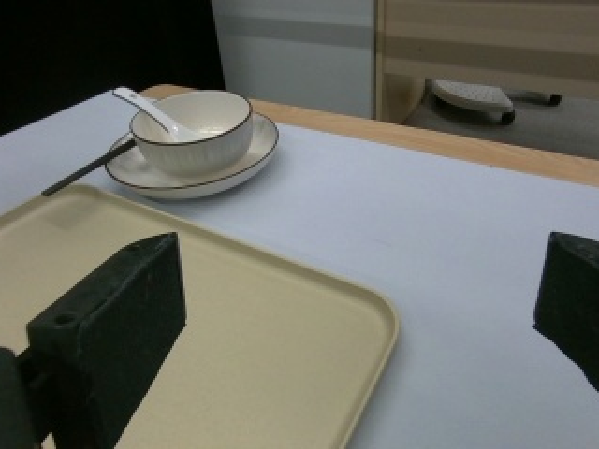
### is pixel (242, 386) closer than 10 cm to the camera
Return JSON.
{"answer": false}

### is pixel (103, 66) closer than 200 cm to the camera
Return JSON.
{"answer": true}

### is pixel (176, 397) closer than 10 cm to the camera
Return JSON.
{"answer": false}

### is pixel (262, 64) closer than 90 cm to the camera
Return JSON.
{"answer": false}

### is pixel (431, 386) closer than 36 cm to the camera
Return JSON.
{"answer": true}

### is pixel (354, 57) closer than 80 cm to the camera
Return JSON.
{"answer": false}

